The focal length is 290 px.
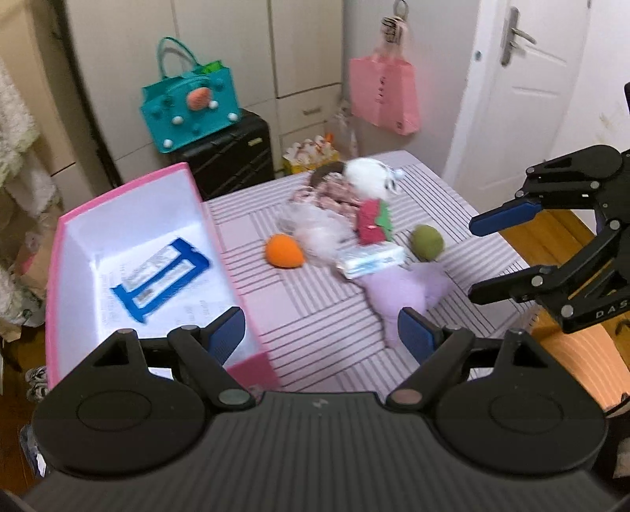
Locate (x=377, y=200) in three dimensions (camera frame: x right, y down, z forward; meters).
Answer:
(0.078, -0.056, 0.381)

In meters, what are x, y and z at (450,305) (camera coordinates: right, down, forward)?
(0.166, 0.078, 0.336)

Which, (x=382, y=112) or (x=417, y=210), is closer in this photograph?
(x=417, y=210)

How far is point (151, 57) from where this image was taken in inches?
27.95

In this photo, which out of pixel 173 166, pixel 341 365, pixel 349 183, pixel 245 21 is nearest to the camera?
pixel 341 365

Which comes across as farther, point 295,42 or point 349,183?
point 295,42

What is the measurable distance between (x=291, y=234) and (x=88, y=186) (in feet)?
3.539

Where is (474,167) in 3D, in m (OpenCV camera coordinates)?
(0.622, -0.301, 1.026)

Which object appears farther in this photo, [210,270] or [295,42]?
[295,42]

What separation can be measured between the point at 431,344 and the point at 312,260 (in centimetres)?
27.2

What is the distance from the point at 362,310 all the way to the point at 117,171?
3.387 feet

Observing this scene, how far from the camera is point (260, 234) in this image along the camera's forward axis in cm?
41.6

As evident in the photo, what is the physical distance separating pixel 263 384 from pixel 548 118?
5.192ft

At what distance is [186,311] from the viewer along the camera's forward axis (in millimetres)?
325

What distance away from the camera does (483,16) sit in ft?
1.791

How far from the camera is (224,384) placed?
65mm

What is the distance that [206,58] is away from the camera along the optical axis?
2.725ft

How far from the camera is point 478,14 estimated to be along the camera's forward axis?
540 millimetres

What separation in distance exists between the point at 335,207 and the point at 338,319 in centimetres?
15.7

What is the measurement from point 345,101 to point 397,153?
84.3 centimetres

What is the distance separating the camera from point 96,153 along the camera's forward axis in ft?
3.209

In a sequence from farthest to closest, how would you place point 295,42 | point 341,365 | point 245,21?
point 295,42, point 245,21, point 341,365

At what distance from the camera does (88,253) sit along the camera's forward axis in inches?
13.50
